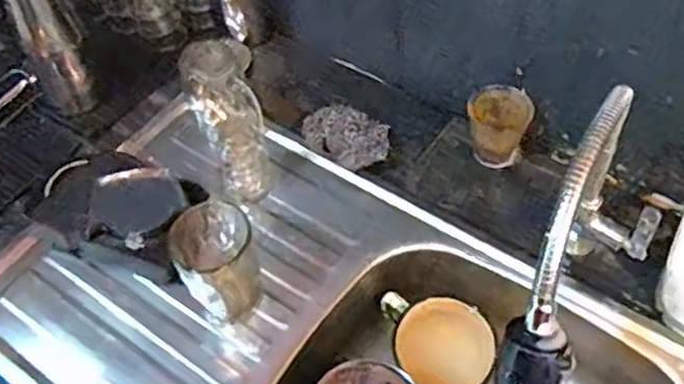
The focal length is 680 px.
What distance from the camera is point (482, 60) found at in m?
0.796

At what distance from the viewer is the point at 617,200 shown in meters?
0.781

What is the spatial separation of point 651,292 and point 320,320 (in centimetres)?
34.3

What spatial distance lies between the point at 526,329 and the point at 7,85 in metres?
0.739

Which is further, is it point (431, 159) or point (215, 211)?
point (431, 159)

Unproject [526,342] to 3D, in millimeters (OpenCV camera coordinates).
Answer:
(123, 99, 460)

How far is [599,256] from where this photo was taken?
2.405ft

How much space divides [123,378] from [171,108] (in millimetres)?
338

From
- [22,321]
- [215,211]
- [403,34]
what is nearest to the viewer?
[215,211]

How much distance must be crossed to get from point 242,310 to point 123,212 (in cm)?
18.4

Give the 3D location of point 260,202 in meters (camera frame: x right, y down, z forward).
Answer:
(-0.096, 0.012, 0.824)

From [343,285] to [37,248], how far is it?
34.7 cm

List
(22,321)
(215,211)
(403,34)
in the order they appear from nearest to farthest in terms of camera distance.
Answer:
(215,211), (22,321), (403,34)

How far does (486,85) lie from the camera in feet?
2.604

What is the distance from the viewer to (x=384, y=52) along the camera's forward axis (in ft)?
2.904

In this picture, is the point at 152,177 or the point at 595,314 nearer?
the point at 595,314

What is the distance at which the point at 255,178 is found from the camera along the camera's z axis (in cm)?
80.5

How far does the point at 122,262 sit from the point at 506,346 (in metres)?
0.455

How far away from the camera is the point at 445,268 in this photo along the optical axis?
2.615 ft

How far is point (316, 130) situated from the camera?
2.706 ft

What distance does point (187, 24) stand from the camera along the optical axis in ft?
3.295

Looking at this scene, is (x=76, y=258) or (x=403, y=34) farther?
(x=403, y=34)

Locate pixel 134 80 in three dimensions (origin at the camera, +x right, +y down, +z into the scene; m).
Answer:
(-0.293, -0.160, 0.972)
